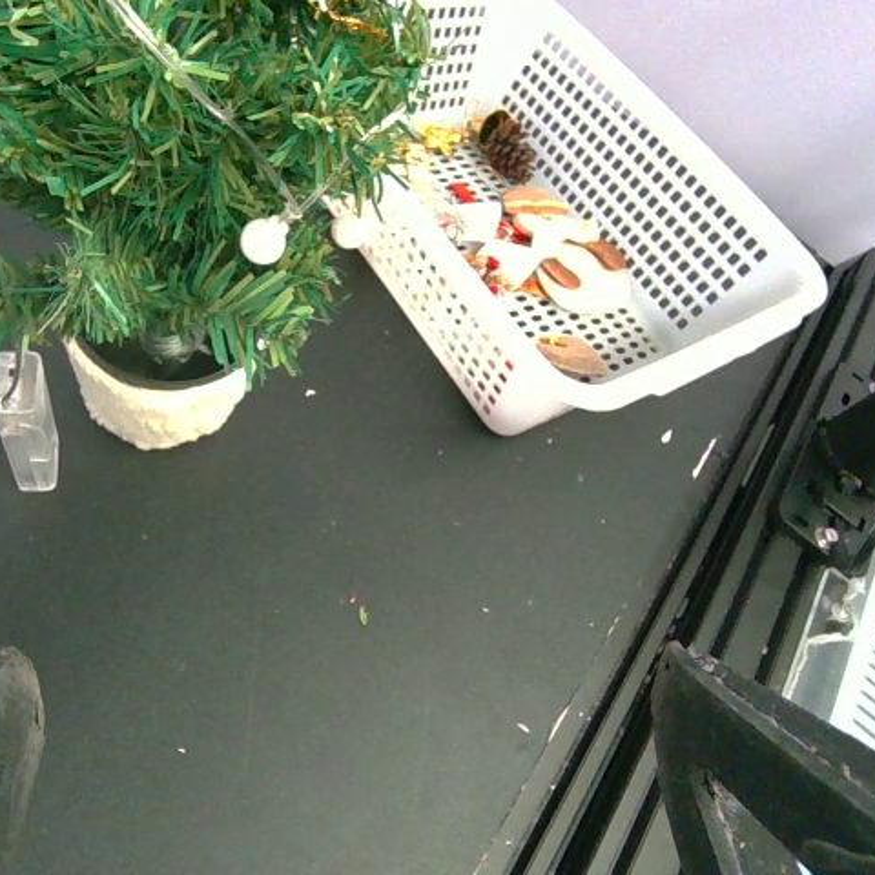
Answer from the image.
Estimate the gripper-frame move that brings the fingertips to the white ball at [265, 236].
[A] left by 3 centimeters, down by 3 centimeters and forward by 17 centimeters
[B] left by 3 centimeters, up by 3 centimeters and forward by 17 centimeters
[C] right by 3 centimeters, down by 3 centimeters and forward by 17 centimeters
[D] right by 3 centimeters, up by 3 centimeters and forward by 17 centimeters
[B] left by 3 centimeters, up by 3 centimeters and forward by 17 centimeters

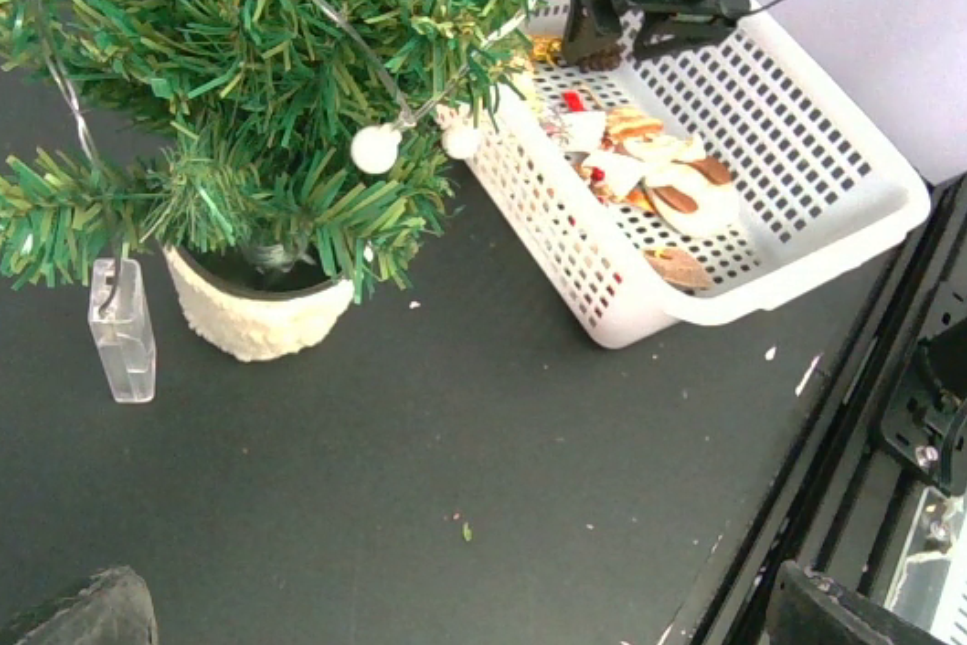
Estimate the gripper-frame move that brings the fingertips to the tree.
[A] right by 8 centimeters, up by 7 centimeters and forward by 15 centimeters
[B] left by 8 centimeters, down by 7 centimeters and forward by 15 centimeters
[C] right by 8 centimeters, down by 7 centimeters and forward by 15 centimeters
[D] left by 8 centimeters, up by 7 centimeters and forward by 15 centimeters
[D] left by 8 centimeters, up by 7 centimeters and forward by 15 centimeters

